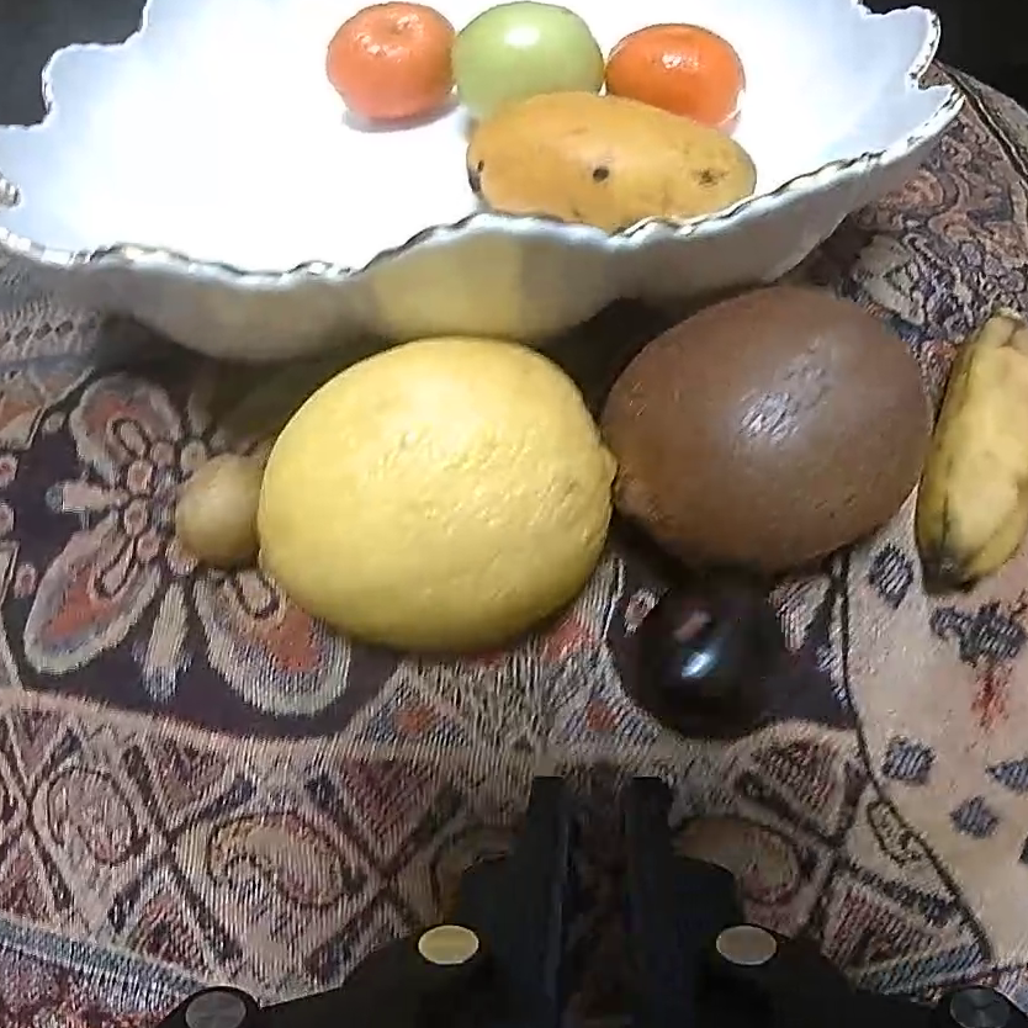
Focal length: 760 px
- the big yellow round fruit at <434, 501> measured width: 0.057 m.
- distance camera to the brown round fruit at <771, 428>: 0.122 m.
